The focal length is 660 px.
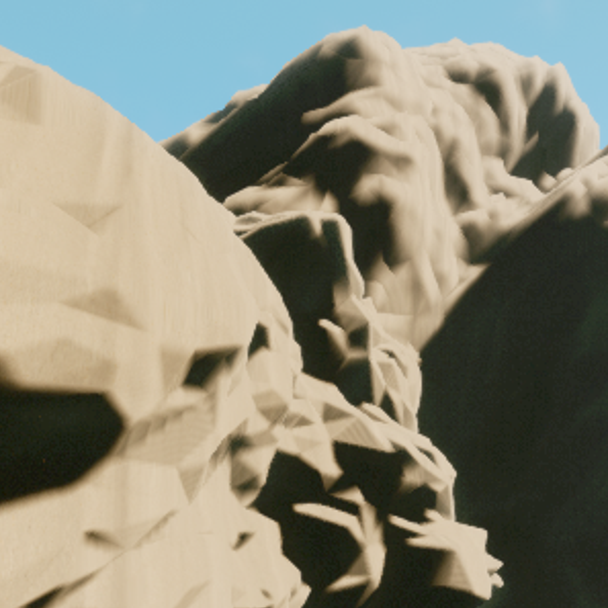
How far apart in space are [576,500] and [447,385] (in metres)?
9.42

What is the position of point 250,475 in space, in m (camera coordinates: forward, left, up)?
(12.27, 1.04, -3.35)

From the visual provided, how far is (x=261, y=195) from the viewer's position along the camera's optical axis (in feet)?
74.6

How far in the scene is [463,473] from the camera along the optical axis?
2869cm

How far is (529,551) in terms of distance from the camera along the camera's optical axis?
29121 mm

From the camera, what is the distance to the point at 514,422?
29036mm

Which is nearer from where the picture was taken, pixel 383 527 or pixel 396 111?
pixel 383 527

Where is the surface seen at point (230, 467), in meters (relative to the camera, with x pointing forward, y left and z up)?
(11.58, 1.35, -3.02)

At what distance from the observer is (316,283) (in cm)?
1689

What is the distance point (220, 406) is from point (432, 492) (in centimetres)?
782

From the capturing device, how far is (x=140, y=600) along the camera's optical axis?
6.68m

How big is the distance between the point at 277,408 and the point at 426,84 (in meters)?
22.8

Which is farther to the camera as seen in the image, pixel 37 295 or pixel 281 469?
pixel 281 469

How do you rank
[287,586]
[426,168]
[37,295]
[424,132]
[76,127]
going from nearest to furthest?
[37,295]
[76,127]
[287,586]
[426,168]
[424,132]

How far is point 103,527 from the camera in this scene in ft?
20.2

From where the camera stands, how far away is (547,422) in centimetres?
2947

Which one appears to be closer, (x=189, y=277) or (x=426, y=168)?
(x=189, y=277)

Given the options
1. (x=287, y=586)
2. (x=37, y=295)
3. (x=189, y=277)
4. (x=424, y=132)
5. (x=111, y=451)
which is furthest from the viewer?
(x=424, y=132)

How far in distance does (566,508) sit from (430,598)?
1968cm

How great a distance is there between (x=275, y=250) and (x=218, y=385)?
24.2ft

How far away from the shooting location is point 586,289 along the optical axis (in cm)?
2966

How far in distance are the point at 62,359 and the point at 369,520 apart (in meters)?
9.67

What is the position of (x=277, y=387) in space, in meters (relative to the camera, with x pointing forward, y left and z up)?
(12.50, 0.54, -1.66)
